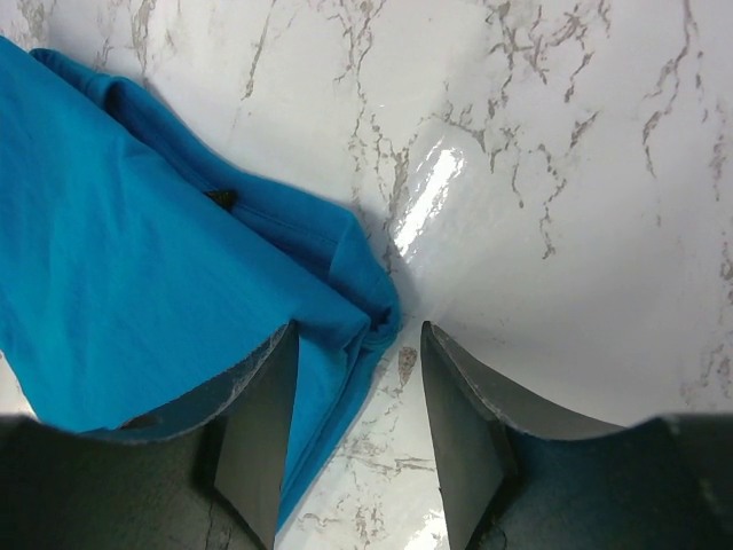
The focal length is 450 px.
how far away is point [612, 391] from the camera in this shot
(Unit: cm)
12.7 centimeters

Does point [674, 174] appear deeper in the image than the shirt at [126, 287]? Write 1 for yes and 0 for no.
0

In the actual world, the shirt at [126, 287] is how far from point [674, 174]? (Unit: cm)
21.3 centimeters

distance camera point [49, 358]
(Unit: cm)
25.3 centimeters

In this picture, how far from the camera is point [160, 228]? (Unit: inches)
7.2 inches

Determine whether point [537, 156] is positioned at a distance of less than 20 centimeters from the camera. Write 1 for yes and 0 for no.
1

